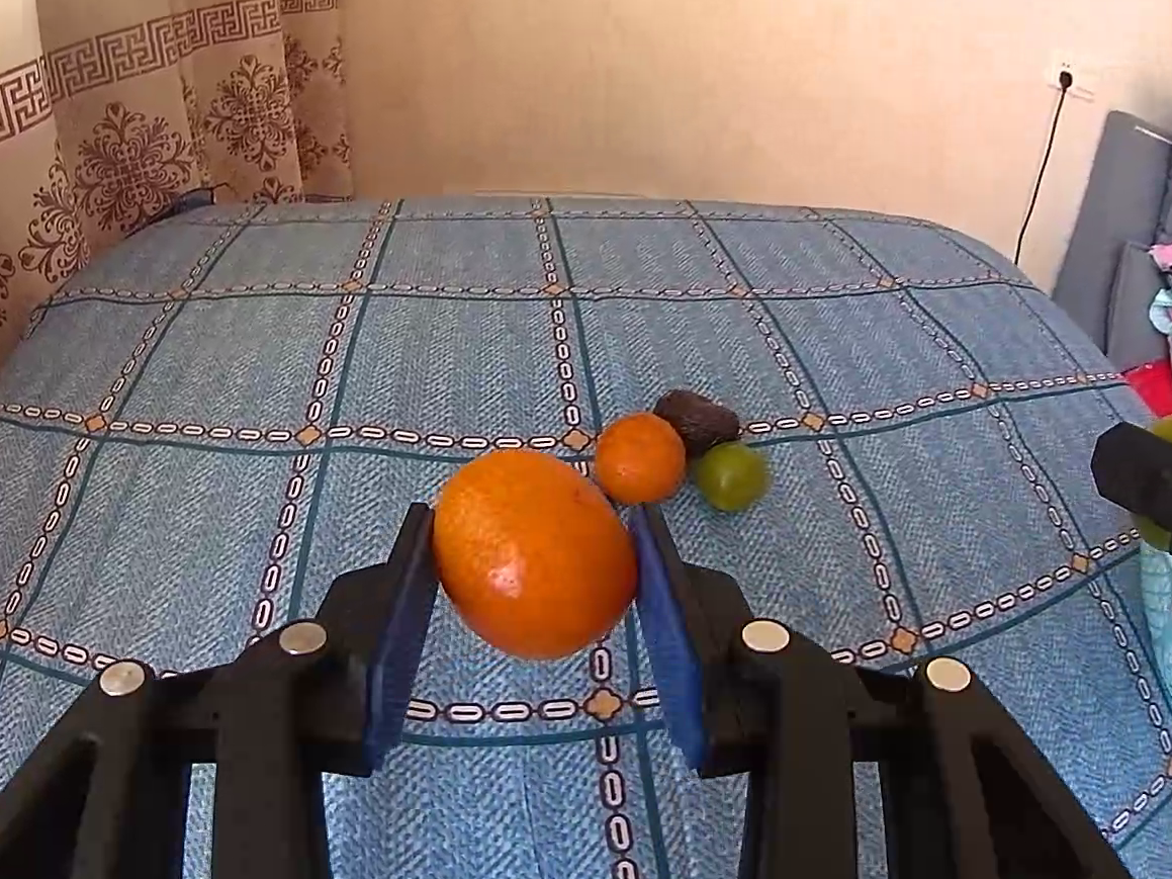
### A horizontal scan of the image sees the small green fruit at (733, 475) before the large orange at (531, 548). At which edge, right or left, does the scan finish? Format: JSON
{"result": "left"}

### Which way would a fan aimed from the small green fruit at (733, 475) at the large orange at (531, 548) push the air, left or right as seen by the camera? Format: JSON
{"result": "left"}

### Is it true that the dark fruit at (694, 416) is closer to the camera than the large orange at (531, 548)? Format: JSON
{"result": "no"}

